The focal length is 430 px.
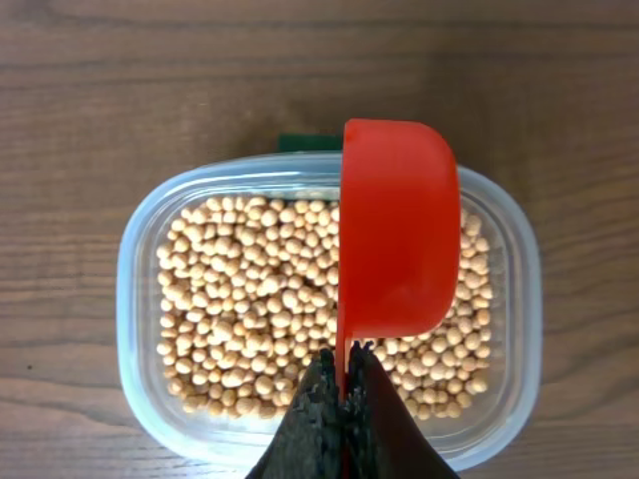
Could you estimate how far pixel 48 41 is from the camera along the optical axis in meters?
0.247

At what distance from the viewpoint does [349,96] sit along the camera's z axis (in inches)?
9.07

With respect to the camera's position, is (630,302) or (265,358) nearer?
(265,358)

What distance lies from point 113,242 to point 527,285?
0.698ft

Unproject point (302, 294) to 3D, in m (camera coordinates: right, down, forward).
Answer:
(-0.007, 0.024, 0.189)

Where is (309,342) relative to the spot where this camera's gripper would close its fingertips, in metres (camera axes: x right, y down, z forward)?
(-0.007, 0.012, 0.098)

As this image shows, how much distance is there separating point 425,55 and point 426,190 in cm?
16.1

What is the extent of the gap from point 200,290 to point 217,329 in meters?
0.018

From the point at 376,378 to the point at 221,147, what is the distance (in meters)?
0.189

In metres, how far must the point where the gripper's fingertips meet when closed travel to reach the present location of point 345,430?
0.027

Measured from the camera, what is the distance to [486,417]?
16.3 cm

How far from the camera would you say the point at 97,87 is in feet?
0.803

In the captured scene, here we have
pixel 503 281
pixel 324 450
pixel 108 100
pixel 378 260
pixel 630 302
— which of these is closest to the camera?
pixel 324 450

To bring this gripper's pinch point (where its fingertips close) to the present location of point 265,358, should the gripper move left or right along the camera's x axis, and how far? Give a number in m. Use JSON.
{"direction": "left", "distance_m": 0.025}

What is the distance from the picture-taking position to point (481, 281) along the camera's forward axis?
0.177 m

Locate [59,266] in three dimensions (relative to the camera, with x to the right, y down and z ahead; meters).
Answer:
(-0.149, 0.016, 0.250)

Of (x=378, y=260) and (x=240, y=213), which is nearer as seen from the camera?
(x=378, y=260)

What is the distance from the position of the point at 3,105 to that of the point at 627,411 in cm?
38.2

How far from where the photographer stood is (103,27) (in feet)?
0.799

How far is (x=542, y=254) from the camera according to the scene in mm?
222

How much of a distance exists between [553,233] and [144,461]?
10.15 inches

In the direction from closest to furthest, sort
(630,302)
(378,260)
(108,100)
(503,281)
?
(378,260) → (503,281) → (630,302) → (108,100)

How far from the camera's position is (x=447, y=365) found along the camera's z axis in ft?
0.586

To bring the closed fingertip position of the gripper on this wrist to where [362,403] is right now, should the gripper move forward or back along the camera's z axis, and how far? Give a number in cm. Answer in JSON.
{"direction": "back", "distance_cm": 2.5}

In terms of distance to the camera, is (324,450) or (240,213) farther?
(240,213)

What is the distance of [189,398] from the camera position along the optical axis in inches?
7.08

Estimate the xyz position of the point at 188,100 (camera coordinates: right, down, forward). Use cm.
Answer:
(-7.2, -7.7, 23.9)
